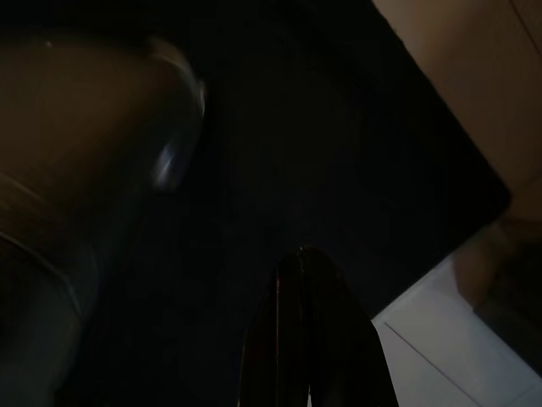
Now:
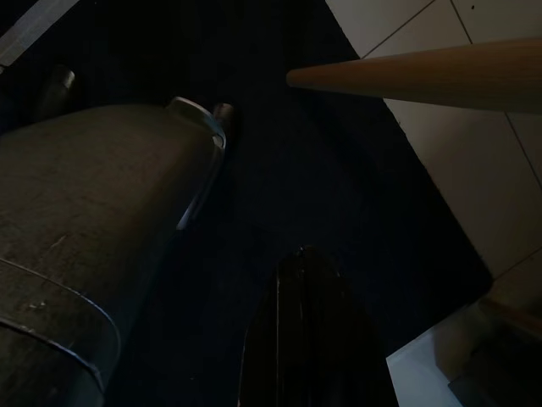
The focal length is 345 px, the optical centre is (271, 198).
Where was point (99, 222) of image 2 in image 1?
moved
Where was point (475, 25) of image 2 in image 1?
out of view
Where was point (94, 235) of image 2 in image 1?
moved
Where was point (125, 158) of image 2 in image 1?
moved
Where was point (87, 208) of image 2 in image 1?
moved
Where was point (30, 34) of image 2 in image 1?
out of view
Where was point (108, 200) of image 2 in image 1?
moved
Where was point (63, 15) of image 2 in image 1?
out of view
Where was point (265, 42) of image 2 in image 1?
out of view
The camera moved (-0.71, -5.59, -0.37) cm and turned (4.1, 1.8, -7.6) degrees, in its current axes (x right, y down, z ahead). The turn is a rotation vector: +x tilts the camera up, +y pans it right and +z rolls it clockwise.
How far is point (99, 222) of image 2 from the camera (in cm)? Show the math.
Match in image 1: it moved, so can't triangulate
Estimated depth ≈ 10.4 cm
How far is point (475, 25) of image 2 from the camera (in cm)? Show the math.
Match in image 1: out of view, so can't triangulate
Estimated depth ≈ 61.7 cm
